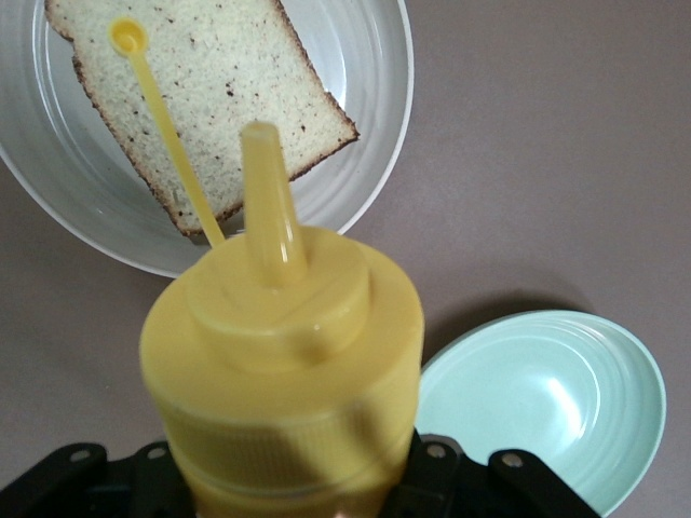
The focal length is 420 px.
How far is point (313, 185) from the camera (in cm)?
23.0
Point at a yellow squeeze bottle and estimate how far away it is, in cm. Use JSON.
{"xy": [282, 348], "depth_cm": 7.2}
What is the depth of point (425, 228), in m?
0.253
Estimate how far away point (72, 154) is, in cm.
20.7
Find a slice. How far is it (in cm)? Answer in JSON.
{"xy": [229, 62], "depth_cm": 19.9}
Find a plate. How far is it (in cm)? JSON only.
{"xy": [559, 385], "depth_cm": 29.3}
